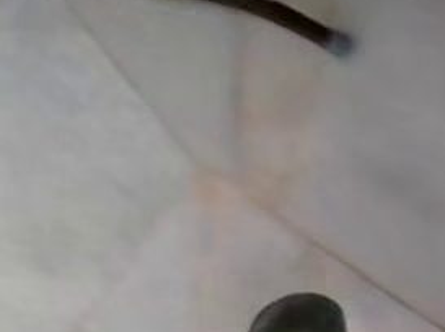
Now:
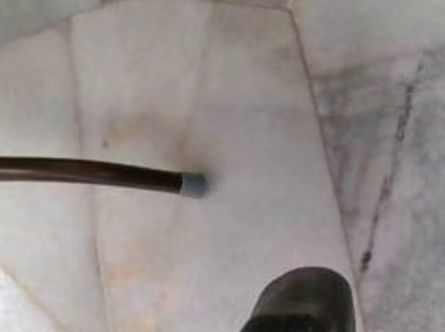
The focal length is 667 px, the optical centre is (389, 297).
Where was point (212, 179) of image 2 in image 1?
[357, 41]
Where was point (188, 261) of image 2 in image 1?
[325, 114]
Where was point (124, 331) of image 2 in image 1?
[257, 172]
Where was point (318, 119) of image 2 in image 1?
out of view
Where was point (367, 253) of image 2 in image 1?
out of view
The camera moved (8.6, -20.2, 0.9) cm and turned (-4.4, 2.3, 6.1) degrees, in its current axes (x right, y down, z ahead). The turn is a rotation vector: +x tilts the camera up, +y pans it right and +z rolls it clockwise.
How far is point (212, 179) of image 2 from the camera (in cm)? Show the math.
Match in image 1: (357, 41)
Lens distortion: small
Without the rotation = (357, 41) rotated by (4.4, -2.3, -6.1) degrees = (298, -14)
Disparity in y = -14 - 179 = -193 px
Pixels from centre = -14 - 297 = -311 px
Depth = (focal length * move down - pixels from centre * move ahead) / disparity = (667 * (-20.2) - (-311) * 0.9) / (-193) = (-13473.4 - (-279.9)) / (-193) = -13193.5 / (-193) = 68.4 cm
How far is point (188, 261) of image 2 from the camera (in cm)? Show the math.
Match in image 1: (325, 114)
Lens distortion: small
Without the rotation = (325, 114) rotated by (4.4, -2.3, -6.1) degrees = (274, 66)
Disparity in y = 66 - 261 = -195 px
Pixels from centre = 66 - 297 = -231 px
Depth = (focal length * move down - pixels from centre * move ahead) / disparity = (667 * (-20.2) - (-231) * 0.9) / (-195) = (-13473.4 - (-207.9)) / (-195) = -13265.5 / (-195) = 68.0 cm
